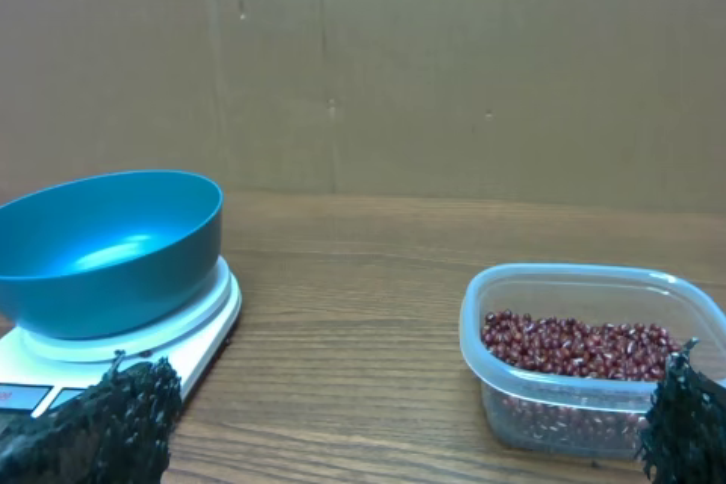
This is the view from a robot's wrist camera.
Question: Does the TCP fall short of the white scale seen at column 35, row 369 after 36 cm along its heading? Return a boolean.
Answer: False

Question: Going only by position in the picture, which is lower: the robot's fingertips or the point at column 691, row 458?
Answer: The point at column 691, row 458

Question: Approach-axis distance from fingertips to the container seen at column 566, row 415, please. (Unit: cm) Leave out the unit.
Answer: 12.0

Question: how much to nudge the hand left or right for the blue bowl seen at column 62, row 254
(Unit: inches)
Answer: left by 11.4

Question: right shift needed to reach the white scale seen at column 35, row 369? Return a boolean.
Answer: False

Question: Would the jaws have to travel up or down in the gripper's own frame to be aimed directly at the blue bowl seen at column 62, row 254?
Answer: down

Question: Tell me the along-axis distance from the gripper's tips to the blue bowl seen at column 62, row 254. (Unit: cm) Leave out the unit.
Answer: 26.9

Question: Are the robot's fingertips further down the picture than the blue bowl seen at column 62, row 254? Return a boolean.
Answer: True

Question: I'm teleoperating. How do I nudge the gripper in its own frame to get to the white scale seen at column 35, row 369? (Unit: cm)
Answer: left by 25.4; down by 15.8; forward by 17.4

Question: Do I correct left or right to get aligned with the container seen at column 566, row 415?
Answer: right

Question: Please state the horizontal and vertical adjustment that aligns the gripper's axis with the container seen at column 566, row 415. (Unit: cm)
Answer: right by 7.7; down by 13.7

